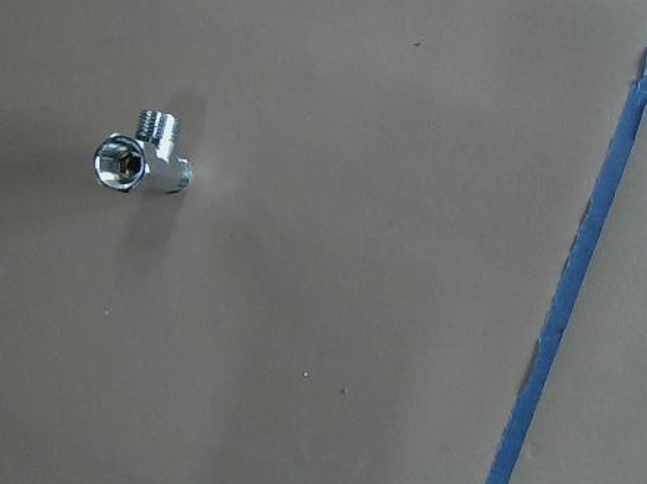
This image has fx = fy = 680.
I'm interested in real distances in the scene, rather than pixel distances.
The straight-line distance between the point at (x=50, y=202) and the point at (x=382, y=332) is 18.9 centimetres.
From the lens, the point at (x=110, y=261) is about 36.4 centimetres away.
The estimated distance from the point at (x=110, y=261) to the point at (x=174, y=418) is 8.9 centimetres.
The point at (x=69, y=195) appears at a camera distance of 36.8 centimetres.
